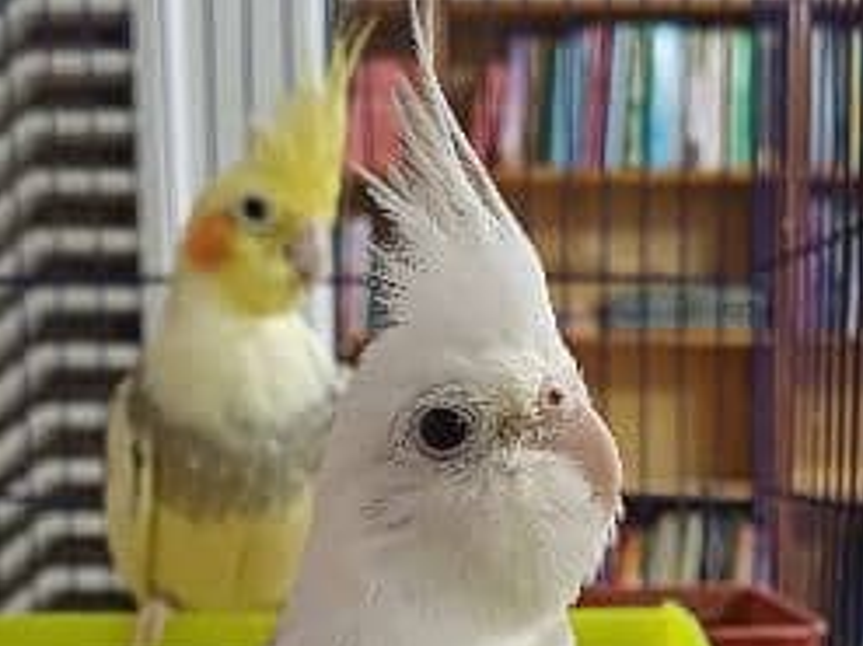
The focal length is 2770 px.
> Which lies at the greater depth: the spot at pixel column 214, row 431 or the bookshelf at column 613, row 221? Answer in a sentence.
That would be the bookshelf at column 613, row 221.
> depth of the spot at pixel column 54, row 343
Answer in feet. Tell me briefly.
Around 10.8 feet.
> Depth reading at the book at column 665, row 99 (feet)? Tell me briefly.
Around 13.5 feet.
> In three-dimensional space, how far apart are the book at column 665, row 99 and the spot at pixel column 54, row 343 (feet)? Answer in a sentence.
It's about 4.0 feet.
